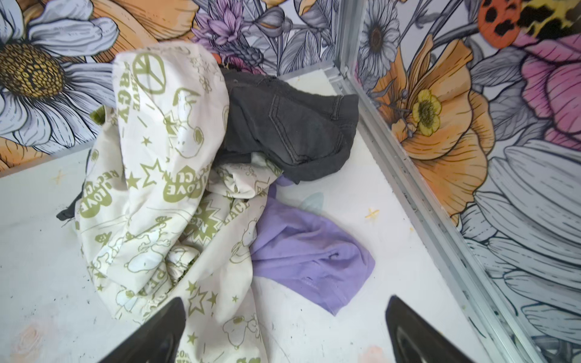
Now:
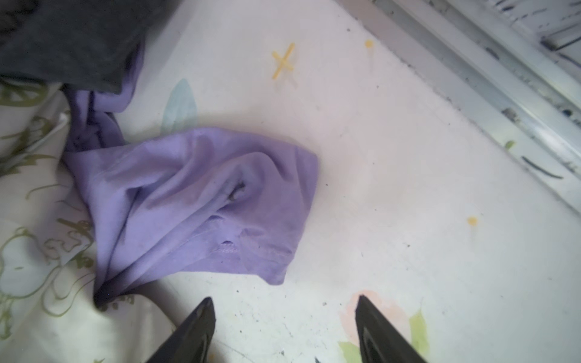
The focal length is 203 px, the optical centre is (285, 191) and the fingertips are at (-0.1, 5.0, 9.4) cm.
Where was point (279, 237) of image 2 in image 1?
[348, 288]
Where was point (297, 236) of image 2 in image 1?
[354, 293]
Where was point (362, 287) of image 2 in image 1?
[376, 343]
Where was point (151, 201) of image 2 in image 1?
[298, 237]
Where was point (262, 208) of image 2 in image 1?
[348, 269]
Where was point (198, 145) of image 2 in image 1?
[321, 225]
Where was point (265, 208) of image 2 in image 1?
[349, 270]
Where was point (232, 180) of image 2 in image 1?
[336, 249]
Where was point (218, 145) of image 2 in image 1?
[331, 230]
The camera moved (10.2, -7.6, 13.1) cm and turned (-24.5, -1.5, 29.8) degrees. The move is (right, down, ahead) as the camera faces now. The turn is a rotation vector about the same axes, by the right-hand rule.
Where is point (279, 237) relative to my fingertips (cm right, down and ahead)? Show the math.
In image 1: (348, 288)
Lens distortion: small
Without the rotation = (348, 288) rotated by (24.5, 1.5, -29.8) degrees = (366, 157)
Parallax in x = 366 - 279 = 87 px
Pixels from centre = 366 - 285 = 81 px
Depth = (focal length * move right - pixels from centre * move ahead) / parallax = (203 * 10.2 - 81 * 13.1) / 87 = (2070.6 - 1061.1) / 87 = 1009.5 / 87 = 11.6 cm
Right of the camera ~ -0.3 cm
Down from the camera ~ 2.4 cm
Offset = (right, down, depth) - fingertips = (-0.3, 2.4, 11.6) - (-0.1, 5.0, 9.4) = (-0.2, -2.6, 2.2) cm
Would closing now pinch that exact spot? no
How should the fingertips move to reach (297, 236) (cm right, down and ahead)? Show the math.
In image 1: (354, 293)
Lens distortion: small, but non-square pixels can throw off triangulation
Depth by eye ~ 12.9 cm
Right of the camera ~ 0.8 cm
Down from the camera ~ 2.6 cm
Offset = (right, down, depth) - fingertips = (0.8, 2.6, 12.9) - (-0.1, 5.0, 9.4) = (0.9, -2.4, 3.5) cm
Would closing now pinch that exact spot? no
